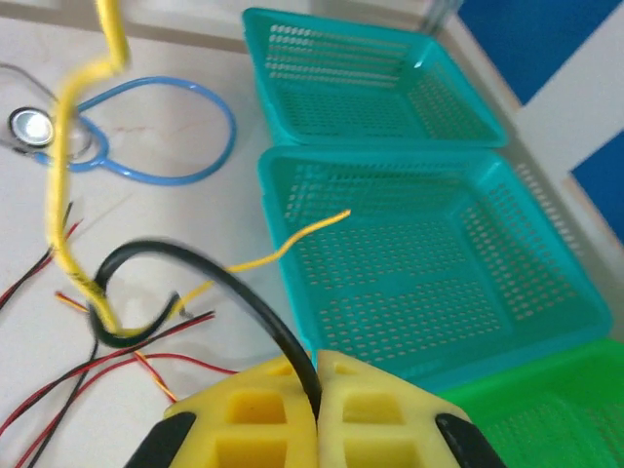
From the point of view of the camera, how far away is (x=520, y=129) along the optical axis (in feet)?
1.88

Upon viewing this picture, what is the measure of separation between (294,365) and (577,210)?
1.815ft

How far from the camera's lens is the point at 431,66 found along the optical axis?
2.142ft

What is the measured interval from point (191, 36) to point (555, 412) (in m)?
0.75

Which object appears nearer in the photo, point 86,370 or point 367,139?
point 86,370

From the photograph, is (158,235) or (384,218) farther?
(384,218)

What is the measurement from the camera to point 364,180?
465 mm

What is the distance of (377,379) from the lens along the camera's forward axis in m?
0.07

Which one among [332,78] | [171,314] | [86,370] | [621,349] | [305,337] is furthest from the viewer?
[332,78]

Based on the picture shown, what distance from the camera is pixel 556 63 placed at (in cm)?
51.9

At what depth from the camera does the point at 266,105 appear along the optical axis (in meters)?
0.44

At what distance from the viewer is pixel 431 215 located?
1.819ft

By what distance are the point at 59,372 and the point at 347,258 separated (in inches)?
12.22

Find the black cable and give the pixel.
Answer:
(197, 258)

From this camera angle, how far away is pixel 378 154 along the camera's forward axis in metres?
0.44

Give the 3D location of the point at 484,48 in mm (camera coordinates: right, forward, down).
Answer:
(289, 631, -309)

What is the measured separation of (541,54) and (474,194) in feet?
0.73

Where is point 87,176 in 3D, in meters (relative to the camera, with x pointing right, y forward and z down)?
(-0.250, 0.427, -0.064)
